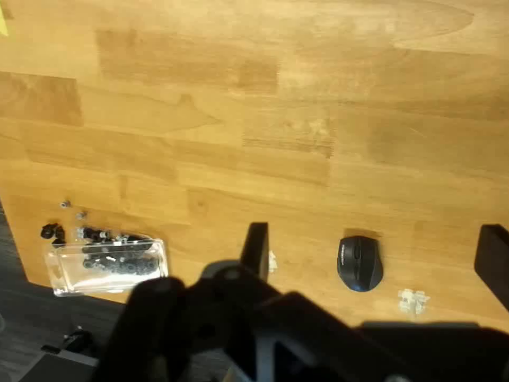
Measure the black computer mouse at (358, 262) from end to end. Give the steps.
Physical size ~ 8.9 cm
Edge pixels: (354, 236), (363, 291)
Size in pixels = sqrt((363 - 354)**2 + (291 - 236)**2) = 56 px
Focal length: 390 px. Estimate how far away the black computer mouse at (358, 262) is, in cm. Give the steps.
Distance = focal length * physical size / size in pixels = 390 * 8.9 / 56 = 62.0 cm
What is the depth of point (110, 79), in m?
0.581
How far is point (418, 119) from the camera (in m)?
0.502
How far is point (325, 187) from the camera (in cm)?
57.5
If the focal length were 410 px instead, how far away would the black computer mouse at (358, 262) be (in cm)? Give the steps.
Distance = focal length * physical size / size in pixels = 410 * 8.9 / 56 = 65.2 cm
